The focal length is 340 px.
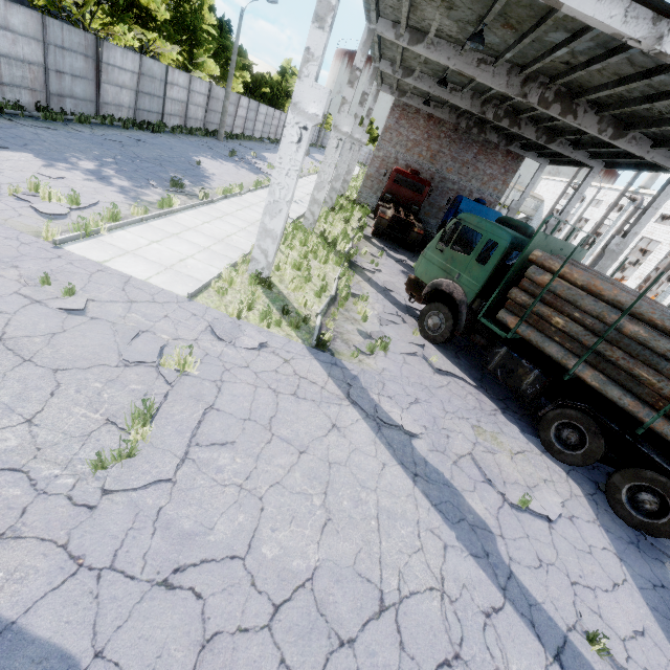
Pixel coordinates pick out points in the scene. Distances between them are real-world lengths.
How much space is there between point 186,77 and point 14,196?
2197 centimetres

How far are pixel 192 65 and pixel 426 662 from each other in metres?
39.8

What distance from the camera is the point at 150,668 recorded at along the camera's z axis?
9.26 feet

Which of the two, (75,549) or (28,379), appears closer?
(75,549)

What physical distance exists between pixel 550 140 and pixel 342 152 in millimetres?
11115

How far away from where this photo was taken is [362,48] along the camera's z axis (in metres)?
12.4

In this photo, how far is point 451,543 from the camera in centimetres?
484

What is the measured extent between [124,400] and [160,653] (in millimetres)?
3046

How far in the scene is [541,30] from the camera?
8.52m

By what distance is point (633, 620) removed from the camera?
4832mm

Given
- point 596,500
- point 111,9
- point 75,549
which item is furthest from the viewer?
point 111,9

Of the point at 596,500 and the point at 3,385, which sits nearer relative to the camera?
the point at 3,385

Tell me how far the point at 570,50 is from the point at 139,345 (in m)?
13.8

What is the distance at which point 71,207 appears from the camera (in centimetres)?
895

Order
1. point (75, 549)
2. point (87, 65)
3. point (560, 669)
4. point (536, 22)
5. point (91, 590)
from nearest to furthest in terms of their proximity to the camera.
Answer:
point (91, 590) → point (75, 549) → point (560, 669) → point (536, 22) → point (87, 65)

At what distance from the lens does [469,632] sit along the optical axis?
13.0 ft

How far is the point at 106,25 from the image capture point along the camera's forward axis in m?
17.8

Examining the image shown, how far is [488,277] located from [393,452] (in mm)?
5414

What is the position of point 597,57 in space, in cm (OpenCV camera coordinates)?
(736, -780, 941)

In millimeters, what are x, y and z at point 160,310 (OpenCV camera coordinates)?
(-3547, -501, 6816)

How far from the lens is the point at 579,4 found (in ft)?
20.5

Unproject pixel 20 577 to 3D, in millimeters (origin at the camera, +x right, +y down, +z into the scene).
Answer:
(-2803, 2159, 2984)

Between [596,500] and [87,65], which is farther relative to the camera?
[87,65]
